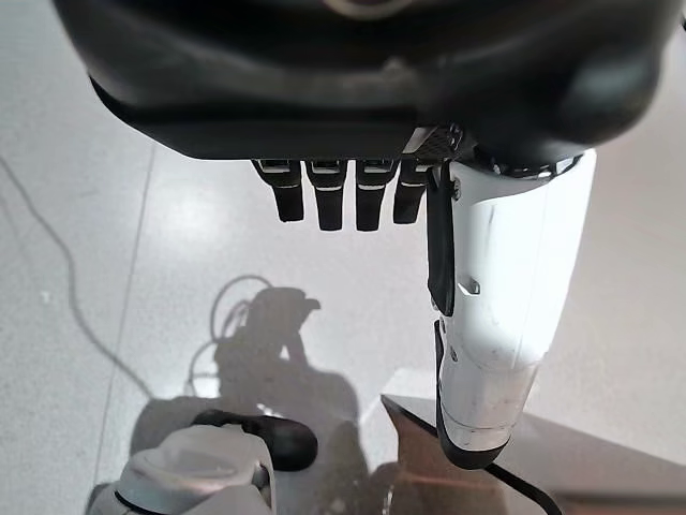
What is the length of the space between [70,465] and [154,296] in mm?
230

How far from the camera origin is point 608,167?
0.67m

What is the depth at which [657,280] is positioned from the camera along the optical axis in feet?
2.02

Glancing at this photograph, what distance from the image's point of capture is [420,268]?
571mm

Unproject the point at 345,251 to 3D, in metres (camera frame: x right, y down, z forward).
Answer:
(-0.011, -0.002, 0.565)

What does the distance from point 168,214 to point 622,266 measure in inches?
30.48

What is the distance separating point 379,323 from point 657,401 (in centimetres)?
46.3

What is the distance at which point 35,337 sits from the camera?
478 millimetres

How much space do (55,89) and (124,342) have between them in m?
0.45

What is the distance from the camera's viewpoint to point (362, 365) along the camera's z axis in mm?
524

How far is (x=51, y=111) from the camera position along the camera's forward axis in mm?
572

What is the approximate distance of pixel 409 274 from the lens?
0.57 m

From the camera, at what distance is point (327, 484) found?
18.83 inches

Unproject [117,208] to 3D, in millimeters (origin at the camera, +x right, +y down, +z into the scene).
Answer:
(-365, -68, 541)

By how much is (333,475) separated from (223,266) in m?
0.34

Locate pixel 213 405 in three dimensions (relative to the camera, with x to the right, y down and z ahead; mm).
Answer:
(-193, 212, 486)

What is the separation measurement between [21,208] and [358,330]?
540 mm

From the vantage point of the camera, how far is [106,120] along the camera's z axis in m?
0.58
